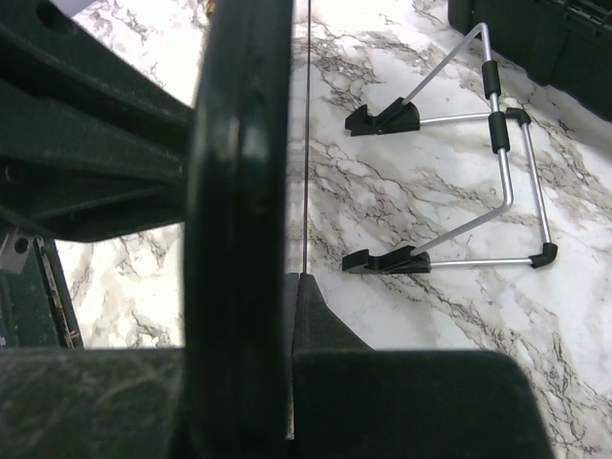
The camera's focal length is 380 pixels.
<question>Compared to point <581, 407>, how much farther from the lens is point <537, 257>?
A) 2.6 in
B) 1.6 in</question>
<answer>B) 1.6 in</answer>
<question>Tell me which of point <55, 224> and point <348, 125> is more distant from the lens.
A) point <55, 224>
B) point <348, 125></question>
<answer>B) point <348, 125></answer>
<question>dist point <55, 224> to point <537, 257>?
A) 19.4 in
B) 8.4 in
C) 12.7 in</question>
<answer>C) 12.7 in</answer>
<question>Is the distance from the camera to point <390, 333> smaller than the distance from the camera to point <169, 184>?
A) No
B) Yes</question>
<answer>A) No</answer>
<question>Does the gap between the lens and point <516, 296> exceed 20 in?
A) Yes
B) No</question>
<answer>B) No</answer>
